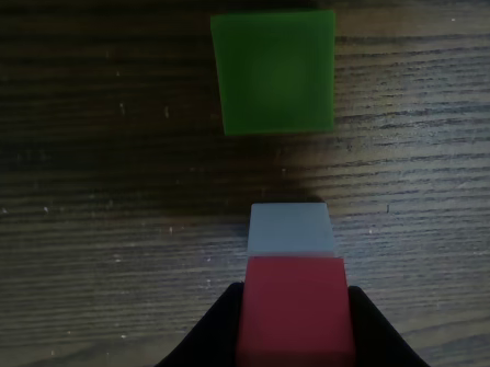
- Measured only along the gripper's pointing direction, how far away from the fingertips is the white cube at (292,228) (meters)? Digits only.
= 0.020
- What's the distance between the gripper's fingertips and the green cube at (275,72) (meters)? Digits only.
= 0.061
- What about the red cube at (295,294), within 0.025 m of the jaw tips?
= yes
